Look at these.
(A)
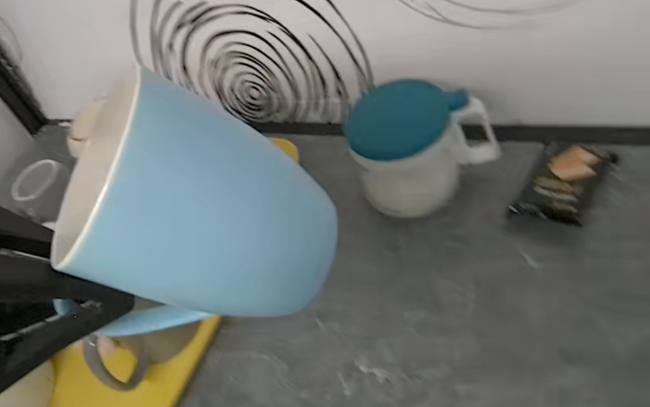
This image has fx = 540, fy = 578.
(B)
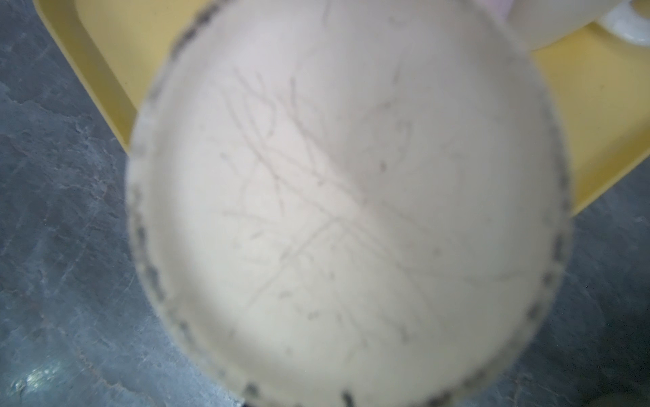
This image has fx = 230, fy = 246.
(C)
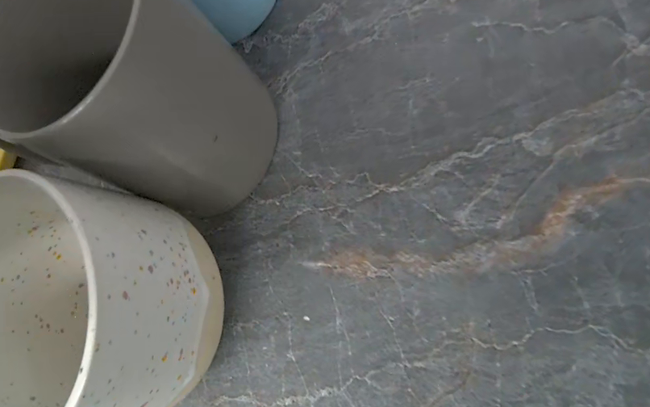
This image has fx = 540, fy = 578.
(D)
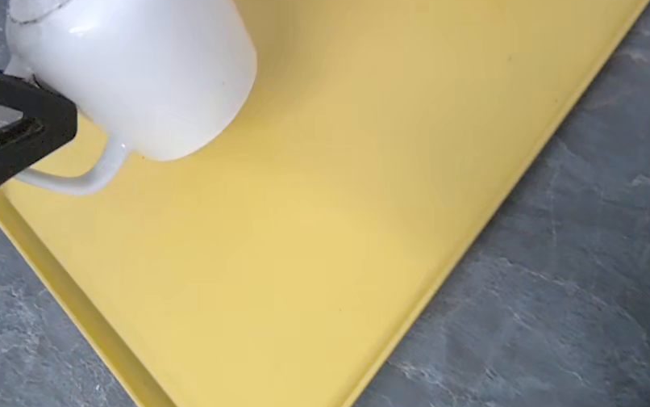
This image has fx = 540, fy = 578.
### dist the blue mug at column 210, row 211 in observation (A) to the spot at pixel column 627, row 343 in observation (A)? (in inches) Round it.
About 12 inches

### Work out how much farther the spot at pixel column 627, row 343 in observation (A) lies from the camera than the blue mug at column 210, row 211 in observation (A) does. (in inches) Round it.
About 8 inches

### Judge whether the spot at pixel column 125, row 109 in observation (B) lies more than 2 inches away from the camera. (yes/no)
Yes

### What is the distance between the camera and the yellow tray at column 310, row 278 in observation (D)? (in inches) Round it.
About 11 inches

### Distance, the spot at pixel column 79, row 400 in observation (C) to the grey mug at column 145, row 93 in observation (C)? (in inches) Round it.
About 4 inches

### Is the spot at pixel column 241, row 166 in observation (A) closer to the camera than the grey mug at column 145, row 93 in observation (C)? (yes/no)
No

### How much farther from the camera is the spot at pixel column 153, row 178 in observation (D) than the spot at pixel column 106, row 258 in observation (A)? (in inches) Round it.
5 inches

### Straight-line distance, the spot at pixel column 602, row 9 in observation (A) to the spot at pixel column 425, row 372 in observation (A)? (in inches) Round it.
About 11 inches

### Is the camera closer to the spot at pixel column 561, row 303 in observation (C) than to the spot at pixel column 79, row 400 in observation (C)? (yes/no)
No

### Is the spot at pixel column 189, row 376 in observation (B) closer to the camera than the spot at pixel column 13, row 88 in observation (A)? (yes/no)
Yes

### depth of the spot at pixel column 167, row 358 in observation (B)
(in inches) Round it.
About 5 inches

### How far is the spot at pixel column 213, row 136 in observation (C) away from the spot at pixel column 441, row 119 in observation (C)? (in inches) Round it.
About 4 inches

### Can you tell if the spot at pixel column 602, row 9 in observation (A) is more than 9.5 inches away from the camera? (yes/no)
Yes

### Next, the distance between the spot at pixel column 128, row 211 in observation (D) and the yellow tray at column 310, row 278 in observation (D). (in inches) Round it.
About 5 inches

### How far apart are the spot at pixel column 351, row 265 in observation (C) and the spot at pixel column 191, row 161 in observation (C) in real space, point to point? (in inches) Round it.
About 3 inches

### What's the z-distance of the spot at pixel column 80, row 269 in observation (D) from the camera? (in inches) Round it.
About 12 inches

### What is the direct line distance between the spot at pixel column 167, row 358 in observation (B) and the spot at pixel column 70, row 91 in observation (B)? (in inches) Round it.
About 6 inches

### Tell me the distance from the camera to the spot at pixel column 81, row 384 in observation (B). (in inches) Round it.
About 5 inches

